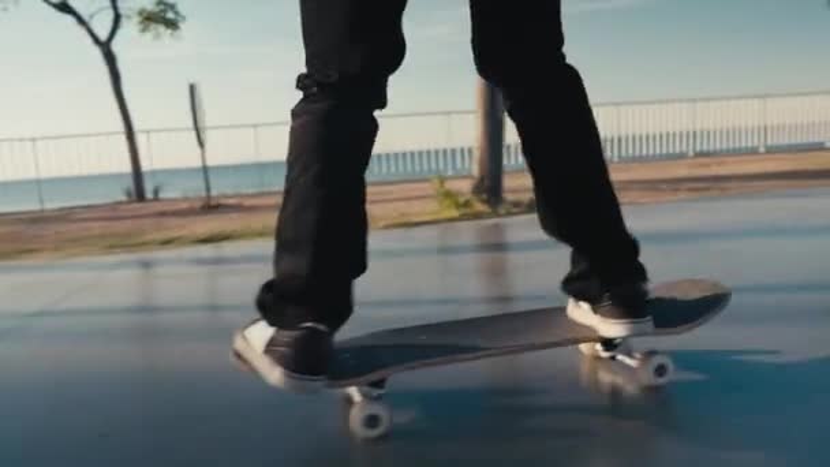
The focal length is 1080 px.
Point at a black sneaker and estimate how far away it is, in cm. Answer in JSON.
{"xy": [285, 354], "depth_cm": 135.3}
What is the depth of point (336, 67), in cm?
136.9
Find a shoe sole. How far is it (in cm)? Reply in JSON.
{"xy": [272, 369], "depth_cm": 135.5}
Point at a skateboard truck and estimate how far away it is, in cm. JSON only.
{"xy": [632, 359], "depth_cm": 152.0}
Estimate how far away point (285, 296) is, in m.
1.366
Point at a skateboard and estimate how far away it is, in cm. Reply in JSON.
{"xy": [507, 339], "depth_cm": 152.1}
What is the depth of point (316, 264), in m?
1.352
